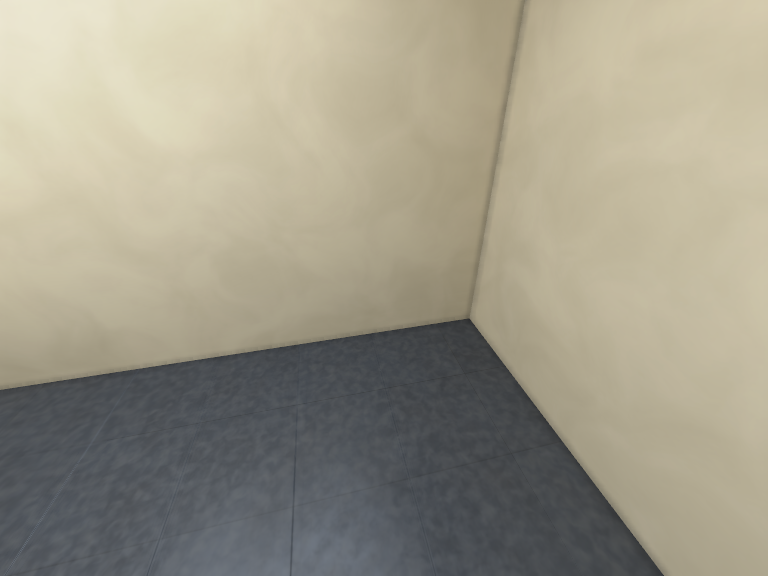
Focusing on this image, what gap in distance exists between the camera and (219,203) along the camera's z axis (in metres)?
1.337

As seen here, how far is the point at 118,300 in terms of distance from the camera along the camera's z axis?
146.7 centimetres

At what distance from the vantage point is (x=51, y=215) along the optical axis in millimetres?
1226

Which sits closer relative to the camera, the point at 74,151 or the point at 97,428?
the point at 74,151

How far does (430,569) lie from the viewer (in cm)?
94.4

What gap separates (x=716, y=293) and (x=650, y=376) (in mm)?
310

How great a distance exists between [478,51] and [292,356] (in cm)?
177.6

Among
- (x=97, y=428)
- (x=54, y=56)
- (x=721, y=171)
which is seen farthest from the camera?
(x=97, y=428)

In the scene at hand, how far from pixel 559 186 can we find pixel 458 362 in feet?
3.366

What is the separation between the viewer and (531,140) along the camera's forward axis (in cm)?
125.3

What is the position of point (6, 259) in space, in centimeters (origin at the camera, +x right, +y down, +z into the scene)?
(-163.4, -12.3, 127.3)

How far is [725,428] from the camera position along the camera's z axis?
28.62 inches

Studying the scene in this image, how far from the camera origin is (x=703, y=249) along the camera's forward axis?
726mm

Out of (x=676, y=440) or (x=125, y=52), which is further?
(x=125, y=52)

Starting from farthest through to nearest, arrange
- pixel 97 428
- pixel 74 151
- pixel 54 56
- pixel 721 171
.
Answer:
pixel 97 428
pixel 74 151
pixel 54 56
pixel 721 171

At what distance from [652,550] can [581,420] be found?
0.398m

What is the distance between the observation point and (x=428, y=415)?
1412 mm

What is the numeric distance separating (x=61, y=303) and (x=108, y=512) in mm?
981

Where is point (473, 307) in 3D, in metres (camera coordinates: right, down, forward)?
(0.598, 0.130, 1.967)

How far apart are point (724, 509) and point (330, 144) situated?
5.667 ft

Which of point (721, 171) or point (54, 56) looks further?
point (54, 56)

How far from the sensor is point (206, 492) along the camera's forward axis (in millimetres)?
1143

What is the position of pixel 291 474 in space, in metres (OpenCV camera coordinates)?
(-0.375, 0.757, 1.194)
